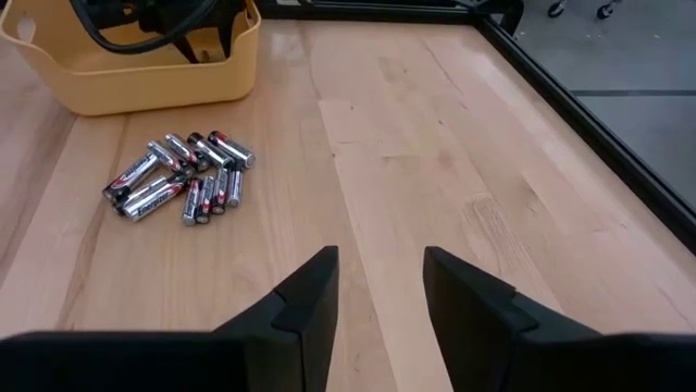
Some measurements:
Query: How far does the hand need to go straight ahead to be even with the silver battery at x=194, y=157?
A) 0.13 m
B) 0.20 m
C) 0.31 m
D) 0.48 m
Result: B)
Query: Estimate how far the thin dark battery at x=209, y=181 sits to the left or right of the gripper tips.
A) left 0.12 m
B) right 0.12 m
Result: A)
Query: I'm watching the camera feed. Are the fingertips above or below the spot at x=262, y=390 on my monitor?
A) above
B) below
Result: A)
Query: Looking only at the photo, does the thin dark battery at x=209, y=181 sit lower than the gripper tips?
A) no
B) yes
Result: A)
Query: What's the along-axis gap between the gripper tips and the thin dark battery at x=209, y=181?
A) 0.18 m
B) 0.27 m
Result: A)
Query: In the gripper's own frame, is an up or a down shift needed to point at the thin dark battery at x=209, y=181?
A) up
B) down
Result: B)
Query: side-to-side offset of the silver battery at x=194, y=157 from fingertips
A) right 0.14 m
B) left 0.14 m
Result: B)
